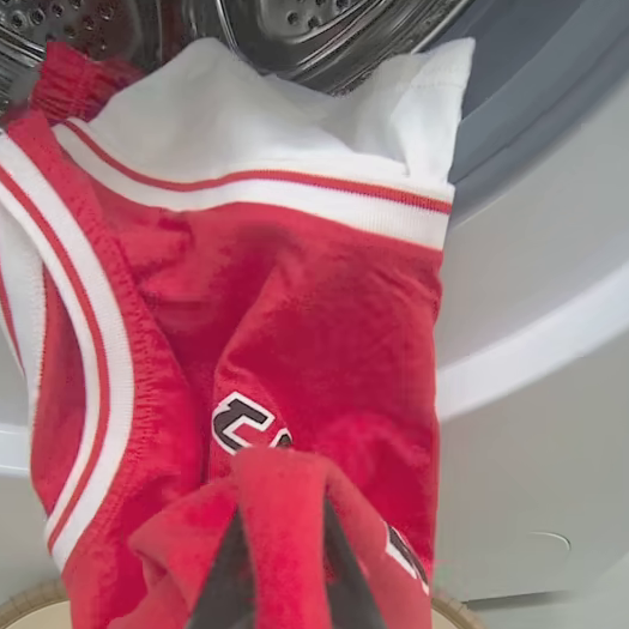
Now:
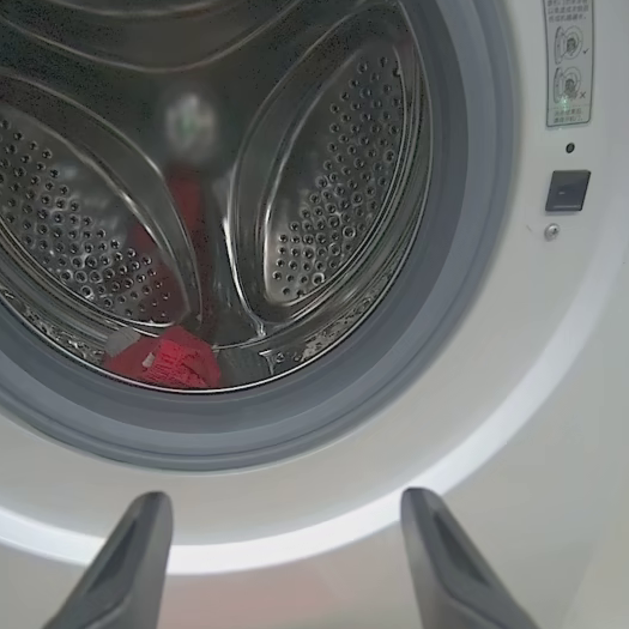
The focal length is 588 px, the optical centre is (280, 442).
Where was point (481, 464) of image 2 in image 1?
out of view
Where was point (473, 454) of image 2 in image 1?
[622, 311]
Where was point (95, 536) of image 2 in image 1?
out of view
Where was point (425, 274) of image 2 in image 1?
out of view
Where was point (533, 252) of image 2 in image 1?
out of view
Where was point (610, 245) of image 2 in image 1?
out of view
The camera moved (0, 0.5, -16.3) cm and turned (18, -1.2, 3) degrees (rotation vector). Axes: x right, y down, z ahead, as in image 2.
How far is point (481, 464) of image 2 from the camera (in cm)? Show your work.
Match in image 1: out of view, so can't triangulate
Depth ≈ 36.5 cm
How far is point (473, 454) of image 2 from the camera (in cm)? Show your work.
Match in image 1: (622, 311)
Lens distortion: small
Without the rotation = (622, 311) rotated by (-18, 1.2, -3) degrees = (628, 480)
Parallax in x = 628 - 473 = 155 px
Pixels from centre = 628 - 280 = 348 px
Depth = (focal length * move right - pixels from centre * move ahead) / parallax = (588 * 0 - 348 * (-16.3)) / 155 = (0 - (-5672.4)) / 155 = 5672.4 / 155 = 36.6 cm
